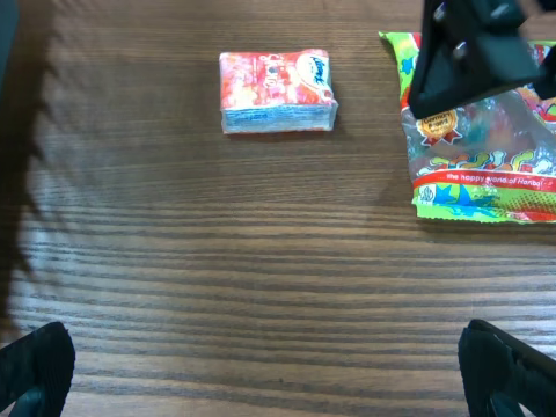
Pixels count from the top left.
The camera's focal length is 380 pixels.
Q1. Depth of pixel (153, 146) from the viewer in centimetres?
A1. 24.9 centimetres

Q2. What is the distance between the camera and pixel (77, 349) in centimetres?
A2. 19.2 centimetres

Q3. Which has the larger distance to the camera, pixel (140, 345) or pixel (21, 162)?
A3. pixel (21, 162)

